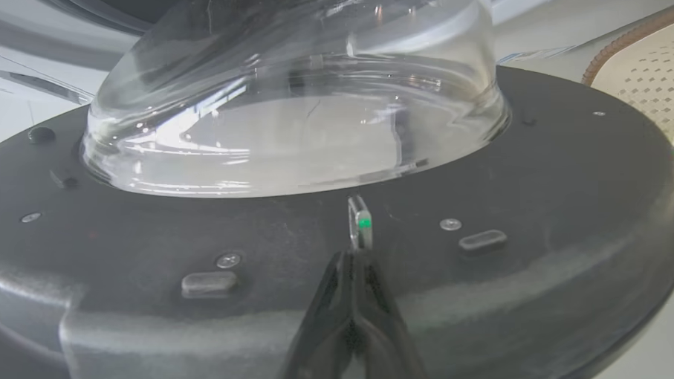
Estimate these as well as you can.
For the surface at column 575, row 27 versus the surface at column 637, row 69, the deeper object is the surface at column 575, row 27.
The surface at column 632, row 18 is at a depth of 0.421 m.
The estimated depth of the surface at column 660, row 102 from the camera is 0.381 m.
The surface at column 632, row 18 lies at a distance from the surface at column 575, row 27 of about 0.061 m.
